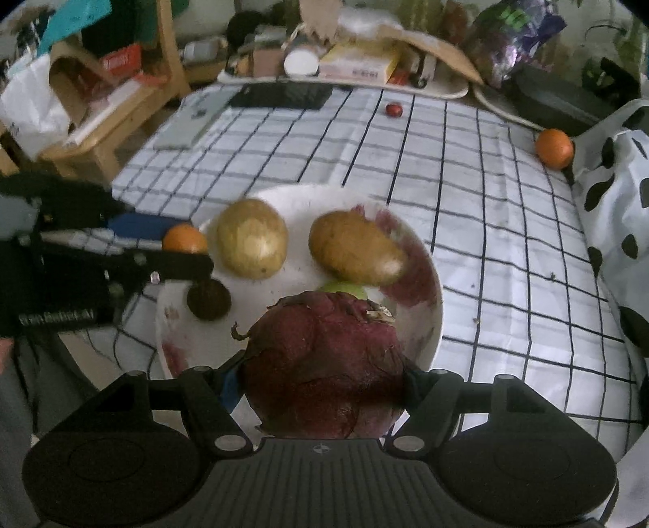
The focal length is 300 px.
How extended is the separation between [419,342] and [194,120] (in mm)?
415

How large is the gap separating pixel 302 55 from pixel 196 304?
39.3cm

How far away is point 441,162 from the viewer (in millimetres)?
292

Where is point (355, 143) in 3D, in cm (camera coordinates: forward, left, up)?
(31.6, -3.9, 15.7)

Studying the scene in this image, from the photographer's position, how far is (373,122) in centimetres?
33.5

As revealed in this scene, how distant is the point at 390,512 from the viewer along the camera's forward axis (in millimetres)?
38

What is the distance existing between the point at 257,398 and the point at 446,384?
0.207ft

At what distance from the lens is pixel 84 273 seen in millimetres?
96

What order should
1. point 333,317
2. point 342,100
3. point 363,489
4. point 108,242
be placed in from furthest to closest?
point 342,100, point 108,242, point 333,317, point 363,489

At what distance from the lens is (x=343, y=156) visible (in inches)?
12.03

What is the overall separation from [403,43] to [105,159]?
701mm

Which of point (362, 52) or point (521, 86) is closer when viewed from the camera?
point (521, 86)

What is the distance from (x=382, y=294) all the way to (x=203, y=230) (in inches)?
5.86

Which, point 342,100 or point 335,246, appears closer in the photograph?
point 335,246

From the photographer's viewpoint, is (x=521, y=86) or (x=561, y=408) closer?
(x=561, y=408)

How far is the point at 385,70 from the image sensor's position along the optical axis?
357mm

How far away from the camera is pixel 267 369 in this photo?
0.323 feet

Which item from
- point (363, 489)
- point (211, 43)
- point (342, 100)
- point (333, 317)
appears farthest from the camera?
point (211, 43)

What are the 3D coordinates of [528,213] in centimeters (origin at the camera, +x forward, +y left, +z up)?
(25.0, -21.0, 7.1)

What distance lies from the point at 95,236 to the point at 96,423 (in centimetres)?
33.4

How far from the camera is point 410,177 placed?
28.3 cm

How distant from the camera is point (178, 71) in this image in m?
0.672

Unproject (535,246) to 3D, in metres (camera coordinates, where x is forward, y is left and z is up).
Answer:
(0.231, -0.200, 0.034)
